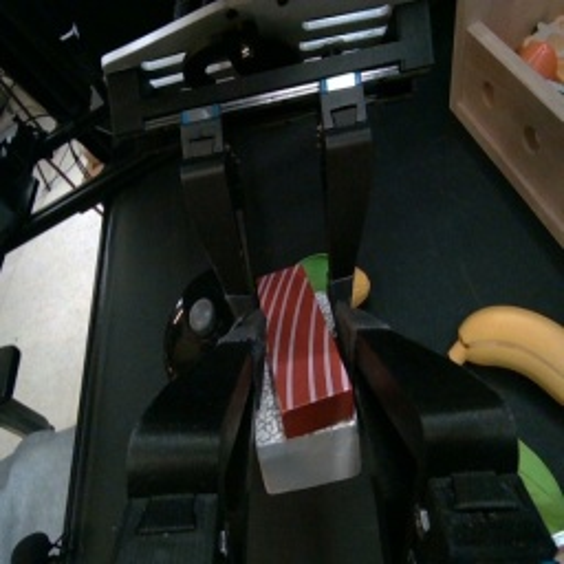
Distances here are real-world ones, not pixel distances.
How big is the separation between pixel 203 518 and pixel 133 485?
0.62 inches

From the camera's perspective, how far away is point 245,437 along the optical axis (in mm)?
111

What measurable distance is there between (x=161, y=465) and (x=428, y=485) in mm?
55

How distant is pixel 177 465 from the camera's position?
0.070 meters

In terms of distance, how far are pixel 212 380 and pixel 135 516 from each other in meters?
0.029

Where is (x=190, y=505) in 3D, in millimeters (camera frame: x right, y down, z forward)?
(-18, 34, 69)

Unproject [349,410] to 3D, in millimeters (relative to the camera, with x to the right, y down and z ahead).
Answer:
(21, 30, 109)

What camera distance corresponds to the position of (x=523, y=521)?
0.065 meters

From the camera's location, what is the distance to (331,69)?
136 mm

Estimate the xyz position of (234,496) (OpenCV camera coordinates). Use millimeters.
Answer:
(-14, 47, 101)

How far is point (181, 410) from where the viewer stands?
78 millimetres

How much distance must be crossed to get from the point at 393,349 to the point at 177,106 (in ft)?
0.356

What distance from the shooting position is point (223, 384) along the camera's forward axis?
8.8 cm

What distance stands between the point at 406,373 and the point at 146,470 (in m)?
0.063

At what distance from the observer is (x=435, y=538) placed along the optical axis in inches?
2.73

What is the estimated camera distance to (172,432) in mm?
72

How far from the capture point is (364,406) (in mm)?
117

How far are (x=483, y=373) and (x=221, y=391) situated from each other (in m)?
0.206
